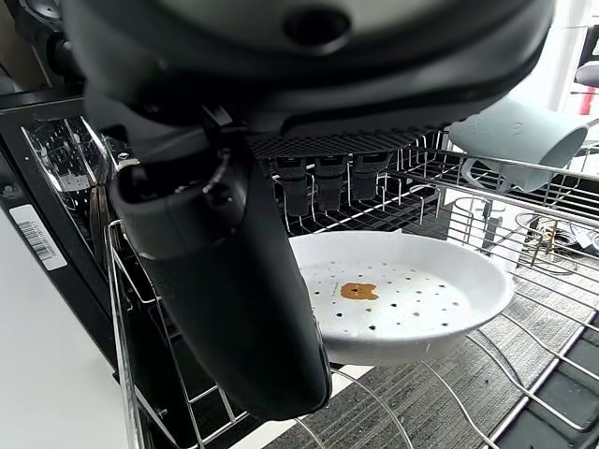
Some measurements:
Let me know the depth of pixel (272, 356). In mm, please. Format: JSON

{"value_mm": 64}

In terms of distance to the camera, which is greater: pixel (472, 160) or pixel (55, 273)? Format: JSON

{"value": "pixel (472, 160)"}

Which sits further from the lens, pixel (533, 137) or pixel (129, 84)? Format: JSON

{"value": "pixel (533, 137)"}

Check whether the distance from the camera to pixel (63, 411) exceeds 200 mm. Format: JSON

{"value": true}

Between pixel (129, 84) and pixel (272, 356), how far is it (mm)? Format: JSON

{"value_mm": 59}

Along the viewing direction, how far away is pixel (97, 310) (mm)? Format: JSON

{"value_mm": 242}

How far is pixel (533, 137) from pixel (63, 411) (mm)? Format: JSON

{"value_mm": 513}

